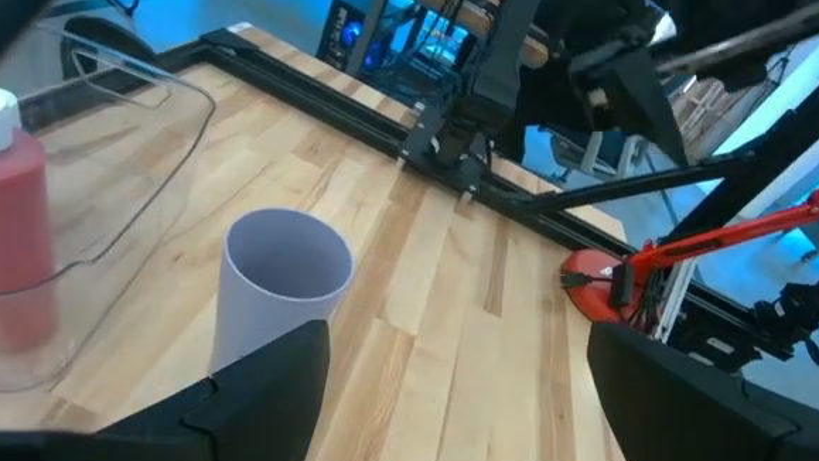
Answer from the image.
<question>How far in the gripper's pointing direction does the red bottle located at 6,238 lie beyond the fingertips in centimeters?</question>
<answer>12.2 centimetres</answer>
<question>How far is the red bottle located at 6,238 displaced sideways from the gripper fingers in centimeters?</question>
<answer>Left 22.4 centimetres</answer>
